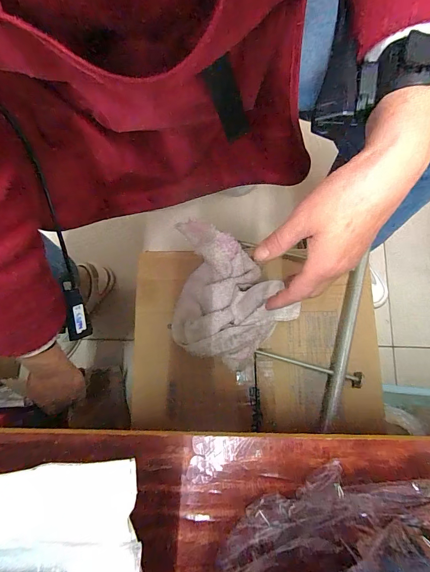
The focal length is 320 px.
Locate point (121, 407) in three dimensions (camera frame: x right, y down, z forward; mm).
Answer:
(-182, 239, 630)

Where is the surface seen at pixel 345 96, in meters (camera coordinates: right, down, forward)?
(0.104, -0.151, 0.255)

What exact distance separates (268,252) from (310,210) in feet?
0.172

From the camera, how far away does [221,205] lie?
2.506ft

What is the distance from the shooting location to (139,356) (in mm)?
429

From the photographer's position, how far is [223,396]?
419 mm

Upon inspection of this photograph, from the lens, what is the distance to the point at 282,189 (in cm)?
74.4

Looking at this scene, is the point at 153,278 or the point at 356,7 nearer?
the point at 356,7

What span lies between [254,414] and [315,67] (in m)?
0.395

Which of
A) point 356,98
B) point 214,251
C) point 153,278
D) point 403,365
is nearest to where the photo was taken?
point 356,98

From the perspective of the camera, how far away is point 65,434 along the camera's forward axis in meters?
0.204

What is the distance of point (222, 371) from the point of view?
0.426 metres

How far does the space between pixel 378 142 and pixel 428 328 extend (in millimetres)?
591

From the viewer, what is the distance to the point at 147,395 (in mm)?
416

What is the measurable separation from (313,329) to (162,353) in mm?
205

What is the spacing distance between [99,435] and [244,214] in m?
0.623

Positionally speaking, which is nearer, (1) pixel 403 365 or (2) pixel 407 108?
(2) pixel 407 108

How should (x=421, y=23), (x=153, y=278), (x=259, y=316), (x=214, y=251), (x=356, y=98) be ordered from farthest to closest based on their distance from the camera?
(x=153, y=278) → (x=214, y=251) → (x=259, y=316) → (x=356, y=98) → (x=421, y=23)

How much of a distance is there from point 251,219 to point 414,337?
0.432 meters

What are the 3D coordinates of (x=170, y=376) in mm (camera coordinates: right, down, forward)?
(-59, 120, 424)

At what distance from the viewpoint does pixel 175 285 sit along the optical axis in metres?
0.446

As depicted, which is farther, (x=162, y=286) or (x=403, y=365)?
(x=403, y=365)

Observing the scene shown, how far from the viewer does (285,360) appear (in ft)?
1.388
